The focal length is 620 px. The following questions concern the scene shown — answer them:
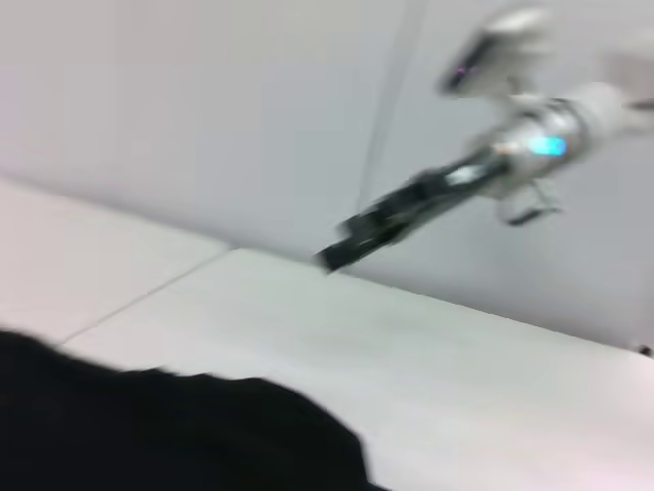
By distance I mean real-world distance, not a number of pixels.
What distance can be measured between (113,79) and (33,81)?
13.4cm

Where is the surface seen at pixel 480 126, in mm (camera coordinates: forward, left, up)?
(791, -203, 156)

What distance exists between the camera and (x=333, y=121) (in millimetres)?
837

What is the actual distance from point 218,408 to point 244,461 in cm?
6.0

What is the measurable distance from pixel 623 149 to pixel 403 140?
0.263 meters

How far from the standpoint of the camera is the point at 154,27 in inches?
34.15

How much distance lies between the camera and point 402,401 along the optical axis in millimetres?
554

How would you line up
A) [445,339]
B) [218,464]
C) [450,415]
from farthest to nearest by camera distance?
1. [445,339]
2. [450,415]
3. [218,464]

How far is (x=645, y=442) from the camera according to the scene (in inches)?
22.15

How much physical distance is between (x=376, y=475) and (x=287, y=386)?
0.402 ft

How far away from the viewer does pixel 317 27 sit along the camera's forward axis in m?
0.814

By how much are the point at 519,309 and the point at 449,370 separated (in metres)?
0.243

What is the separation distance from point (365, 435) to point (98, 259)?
400 mm

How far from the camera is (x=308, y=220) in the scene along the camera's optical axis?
0.880 metres

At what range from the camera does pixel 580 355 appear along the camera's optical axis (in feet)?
2.403

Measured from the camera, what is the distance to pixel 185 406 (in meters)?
0.461

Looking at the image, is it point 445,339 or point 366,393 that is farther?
point 445,339

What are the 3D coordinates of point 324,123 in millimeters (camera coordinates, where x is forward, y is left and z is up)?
(841, -6, 170)

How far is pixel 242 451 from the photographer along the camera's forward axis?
0.425 meters

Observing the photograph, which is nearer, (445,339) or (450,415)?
(450,415)

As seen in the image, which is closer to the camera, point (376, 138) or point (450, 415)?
point (450, 415)

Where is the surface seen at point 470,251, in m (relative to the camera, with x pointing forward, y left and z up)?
(0.828, -0.200, -0.002)

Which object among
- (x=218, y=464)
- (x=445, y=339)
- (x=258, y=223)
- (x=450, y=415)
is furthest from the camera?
(x=258, y=223)
